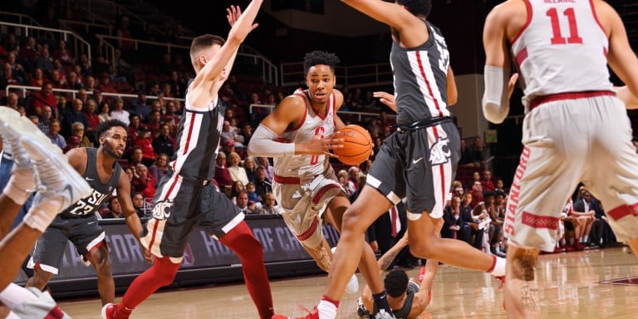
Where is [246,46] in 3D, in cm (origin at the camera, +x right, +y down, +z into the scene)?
(-232, -362, 2469)

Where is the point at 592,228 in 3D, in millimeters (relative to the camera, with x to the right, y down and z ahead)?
(6318, 1601, 17875)

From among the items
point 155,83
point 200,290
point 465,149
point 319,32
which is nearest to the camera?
point 200,290

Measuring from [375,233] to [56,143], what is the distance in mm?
5264

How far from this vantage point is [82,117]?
41.8 ft

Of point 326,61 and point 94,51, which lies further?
point 94,51

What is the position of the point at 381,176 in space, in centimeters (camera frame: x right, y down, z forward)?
(41, 11, 507)

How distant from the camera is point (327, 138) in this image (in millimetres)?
5762

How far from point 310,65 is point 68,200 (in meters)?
2.99

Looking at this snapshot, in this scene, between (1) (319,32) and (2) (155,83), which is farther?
(1) (319,32)

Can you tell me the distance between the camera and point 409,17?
4.93 metres

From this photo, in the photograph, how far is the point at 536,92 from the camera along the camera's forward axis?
375 cm

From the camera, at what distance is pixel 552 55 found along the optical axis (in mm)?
3732

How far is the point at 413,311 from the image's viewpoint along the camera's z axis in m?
6.19

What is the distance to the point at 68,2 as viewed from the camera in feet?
67.8

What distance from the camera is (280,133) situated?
19.9 ft

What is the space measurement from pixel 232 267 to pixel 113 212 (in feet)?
6.04

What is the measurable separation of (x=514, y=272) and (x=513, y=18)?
49.7 inches

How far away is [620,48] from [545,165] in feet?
2.51

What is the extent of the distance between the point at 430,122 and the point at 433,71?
35 cm

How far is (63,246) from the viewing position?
700 centimetres

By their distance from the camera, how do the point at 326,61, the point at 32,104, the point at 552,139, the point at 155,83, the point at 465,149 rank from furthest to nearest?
1. the point at 465,149
2. the point at 155,83
3. the point at 32,104
4. the point at 326,61
5. the point at 552,139

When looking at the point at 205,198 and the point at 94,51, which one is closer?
the point at 205,198
